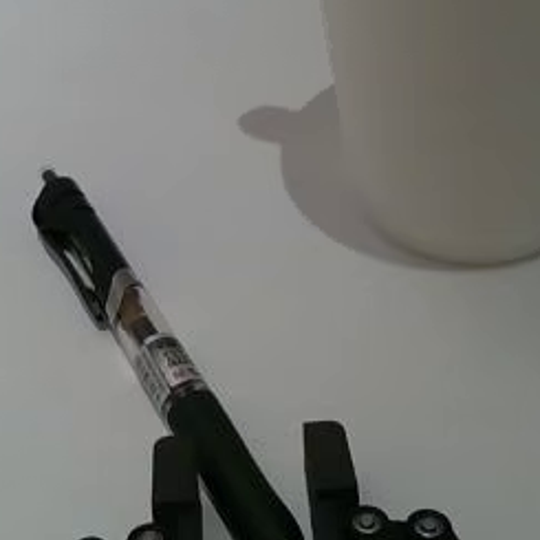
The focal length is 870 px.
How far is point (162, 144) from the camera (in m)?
0.294
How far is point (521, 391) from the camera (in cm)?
21.3
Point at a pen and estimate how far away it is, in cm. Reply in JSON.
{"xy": [265, 530], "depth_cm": 18.3}
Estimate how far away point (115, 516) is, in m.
0.203
